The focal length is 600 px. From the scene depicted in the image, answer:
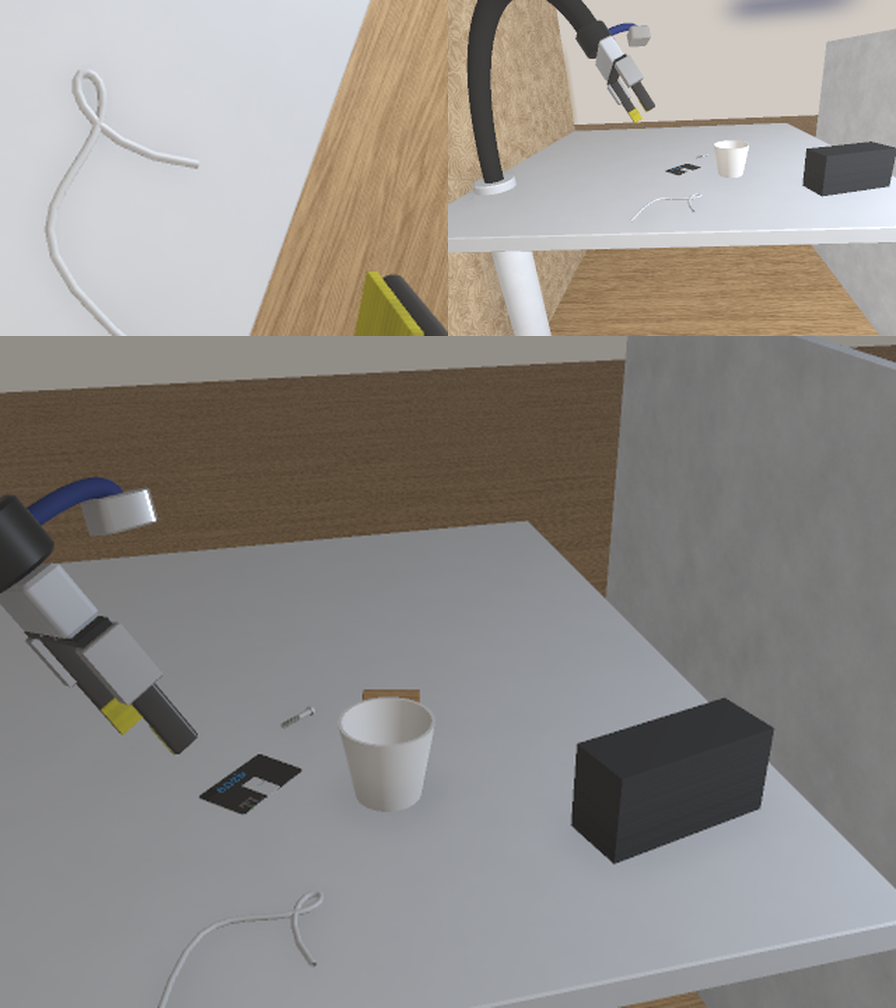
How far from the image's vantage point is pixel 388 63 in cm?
120.1

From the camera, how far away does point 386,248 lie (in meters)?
1.155

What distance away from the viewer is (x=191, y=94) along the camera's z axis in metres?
0.338

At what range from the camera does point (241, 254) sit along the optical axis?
1.117 feet

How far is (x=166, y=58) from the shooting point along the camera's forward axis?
1.093 ft

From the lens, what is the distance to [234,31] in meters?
0.354

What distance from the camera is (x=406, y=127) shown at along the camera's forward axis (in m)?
1.205

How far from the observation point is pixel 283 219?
1.165 ft
